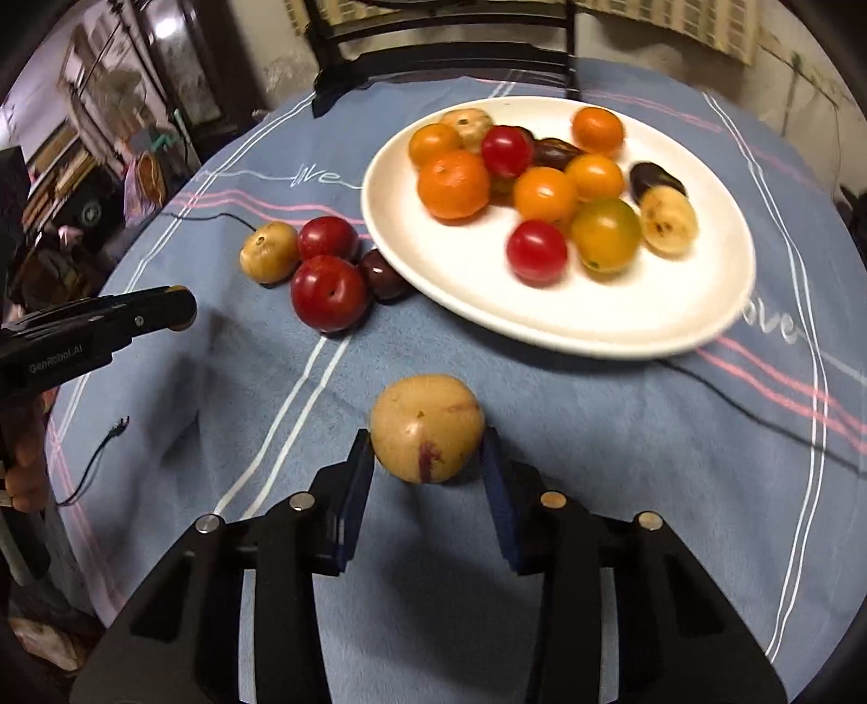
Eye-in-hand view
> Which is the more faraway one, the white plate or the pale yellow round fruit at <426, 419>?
white plate
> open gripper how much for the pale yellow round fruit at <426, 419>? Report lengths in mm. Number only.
39
